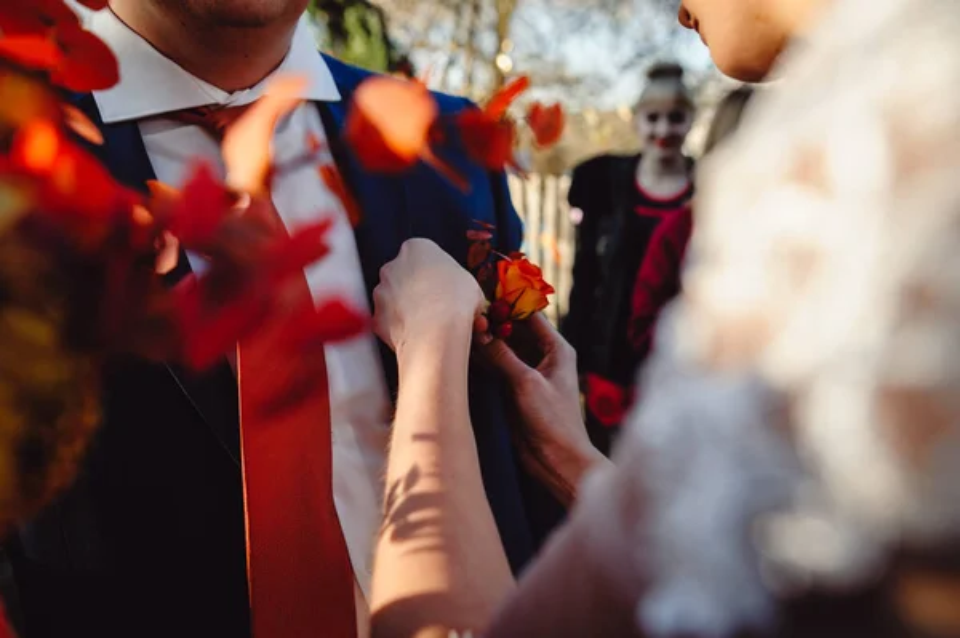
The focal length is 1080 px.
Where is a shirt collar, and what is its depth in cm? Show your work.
Location: (178, 83)
Endpoints: (95, 93), (332, 74)
Apparent size = √((332 - 95)² + (93 - 74)²) = 238 px
Real size ≈ 19.0 cm
Distance = focal length × real size / apparent size = 1080 × 19.0 / 238 = 86.2 cm
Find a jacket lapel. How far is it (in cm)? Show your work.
Location: (189, 382)
Endpoints: (90, 95), (237, 462)
Apparent size = √((237 - 90)² + (462 - 95)²) = 395 px
Real size ≈ 29.6 cm
Distance = focal length × real size / apparent size = 1080 × 29.6 / 395 = 80.9 cm
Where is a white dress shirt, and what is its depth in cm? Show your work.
Location: (296, 207)
Endpoints: (104, 10), (368, 590)
Apparent size = √((368 - 104)² + (590 - 10)²) = 637 px
Real size ≈ 51.9 cm
Distance = focal length × real size / apparent size = 1080 × 51.9 / 637 = 88.0 cm
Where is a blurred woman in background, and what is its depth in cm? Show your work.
Location: (624, 243)
Endpoints: (592, 438), (663, 64)
Apparent size = √((663 - 592)² + (438 - 64)²) = 381 px
Real size ≈ 65.8 cm
Distance = focal length × real size / apparent size = 1080 × 65.8 / 381 = 186.5 cm
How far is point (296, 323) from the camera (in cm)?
57.2
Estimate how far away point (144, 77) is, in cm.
84.9
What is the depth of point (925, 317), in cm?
42.6
